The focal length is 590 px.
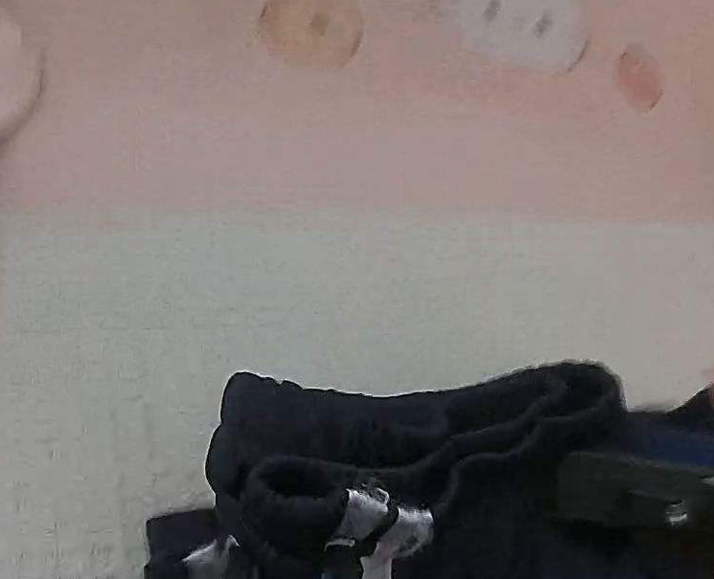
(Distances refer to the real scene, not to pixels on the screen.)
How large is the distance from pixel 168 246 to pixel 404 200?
117 millimetres

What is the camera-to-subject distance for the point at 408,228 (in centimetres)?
26.6

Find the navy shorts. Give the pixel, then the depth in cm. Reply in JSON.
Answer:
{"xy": [450, 544], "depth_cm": 12.8}

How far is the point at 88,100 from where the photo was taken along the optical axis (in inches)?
10.36

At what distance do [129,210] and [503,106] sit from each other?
0.28 meters

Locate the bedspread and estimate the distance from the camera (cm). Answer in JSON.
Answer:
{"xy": [67, 390], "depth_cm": 16.2}

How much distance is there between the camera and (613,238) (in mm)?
330

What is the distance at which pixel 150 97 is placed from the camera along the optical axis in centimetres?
27.9

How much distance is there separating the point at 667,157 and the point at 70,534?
0.53m

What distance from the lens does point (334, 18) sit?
0.36 meters

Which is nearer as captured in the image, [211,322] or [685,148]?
[211,322]

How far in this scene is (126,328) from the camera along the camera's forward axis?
0.605 ft

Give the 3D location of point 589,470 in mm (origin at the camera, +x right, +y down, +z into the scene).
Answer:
(58, 41, 132)

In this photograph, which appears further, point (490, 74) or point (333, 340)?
point (490, 74)

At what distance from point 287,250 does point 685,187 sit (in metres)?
0.38

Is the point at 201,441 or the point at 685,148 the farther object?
the point at 685,148

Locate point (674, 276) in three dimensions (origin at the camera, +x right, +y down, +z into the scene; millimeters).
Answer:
(196, -17, 330)

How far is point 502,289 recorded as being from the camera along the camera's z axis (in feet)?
0.85

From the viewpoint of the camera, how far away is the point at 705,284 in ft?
1.12
